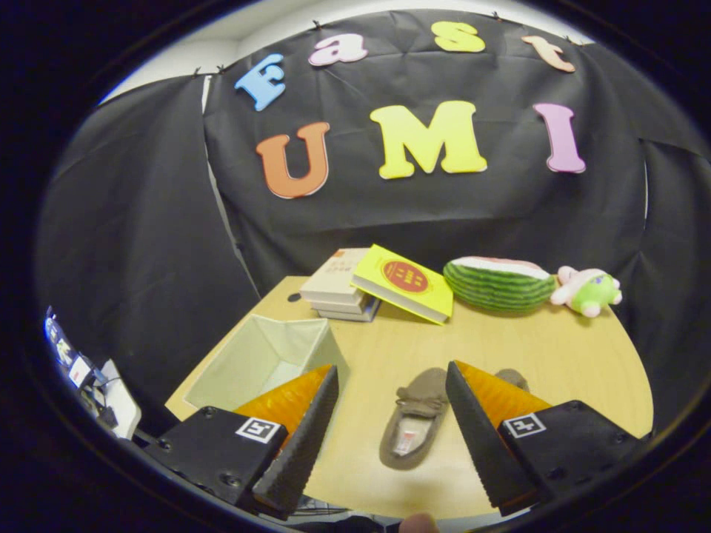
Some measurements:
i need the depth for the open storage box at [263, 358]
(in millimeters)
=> 477 mm.
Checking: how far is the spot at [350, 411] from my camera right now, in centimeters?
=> 37.4 cm.
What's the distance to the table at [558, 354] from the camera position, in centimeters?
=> 33.5 cm.
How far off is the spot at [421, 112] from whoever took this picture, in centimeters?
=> 57.9 cm.
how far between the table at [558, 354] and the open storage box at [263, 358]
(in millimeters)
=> 637 mm.
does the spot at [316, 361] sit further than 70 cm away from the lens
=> Nope.
